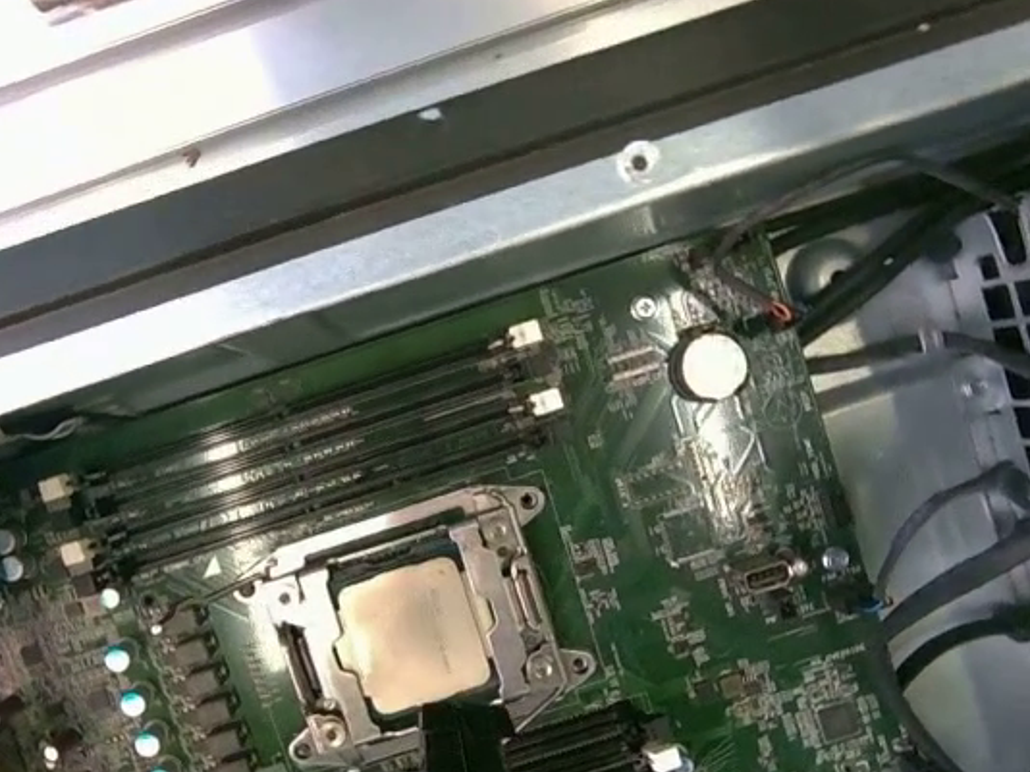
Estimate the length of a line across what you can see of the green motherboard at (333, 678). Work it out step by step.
True span ≈ 28.4 cm
Endpoints: (18, 760), (853, 543)
Apparent span = √((853 - 18)² + (760 - 543)²) = 863 px
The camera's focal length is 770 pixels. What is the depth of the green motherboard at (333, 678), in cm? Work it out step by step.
Depth = focal length · true span / apparent span = 770 · 28.4 / 863 = 25.3 cm
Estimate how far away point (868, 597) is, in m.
0.23
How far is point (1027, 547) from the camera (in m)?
0.18
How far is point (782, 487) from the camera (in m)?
0.24
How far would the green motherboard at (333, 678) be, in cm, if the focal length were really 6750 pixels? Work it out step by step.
Depth = focal length · true span / apparent span = 6750 · 28.4 / 863 = 222.1 cm
